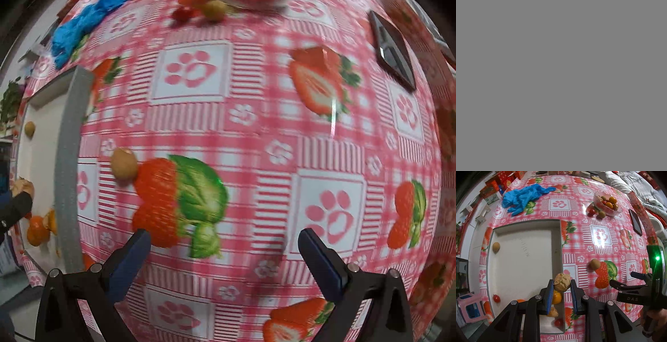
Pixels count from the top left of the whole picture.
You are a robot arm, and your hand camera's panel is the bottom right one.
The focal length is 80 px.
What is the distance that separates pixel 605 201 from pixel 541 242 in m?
0.27

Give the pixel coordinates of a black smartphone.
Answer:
[636,221]

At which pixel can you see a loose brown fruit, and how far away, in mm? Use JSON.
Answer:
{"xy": [595, 264], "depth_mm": 192}

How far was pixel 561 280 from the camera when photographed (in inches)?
4.15

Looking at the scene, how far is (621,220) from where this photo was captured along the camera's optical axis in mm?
249

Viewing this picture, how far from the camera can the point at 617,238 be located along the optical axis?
0.761ft

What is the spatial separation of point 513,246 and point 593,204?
12.59 inches

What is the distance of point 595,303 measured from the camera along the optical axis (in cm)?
6.2

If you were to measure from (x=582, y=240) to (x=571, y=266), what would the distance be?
81 millimetres

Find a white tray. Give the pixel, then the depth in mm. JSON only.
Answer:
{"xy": [521, 256], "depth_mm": 196}

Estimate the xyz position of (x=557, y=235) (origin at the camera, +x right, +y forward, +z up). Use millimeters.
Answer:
(-12, 211, 69)

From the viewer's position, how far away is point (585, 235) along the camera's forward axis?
0.730ft

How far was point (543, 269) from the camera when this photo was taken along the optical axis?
196 mm

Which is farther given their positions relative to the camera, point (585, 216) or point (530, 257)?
point (585, 216)

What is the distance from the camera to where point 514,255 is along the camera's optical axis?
19.4 cm

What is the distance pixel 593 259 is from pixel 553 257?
0.10 meters

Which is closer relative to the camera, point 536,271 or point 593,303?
point 593,303

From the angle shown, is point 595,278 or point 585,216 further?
point 585,216

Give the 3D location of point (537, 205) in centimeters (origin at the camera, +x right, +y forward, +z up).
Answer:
(-8.6, 23.0, 19.5)

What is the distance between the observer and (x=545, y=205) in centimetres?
23.1

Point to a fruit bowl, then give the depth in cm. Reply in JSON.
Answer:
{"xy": [618, 210], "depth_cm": 22.4}
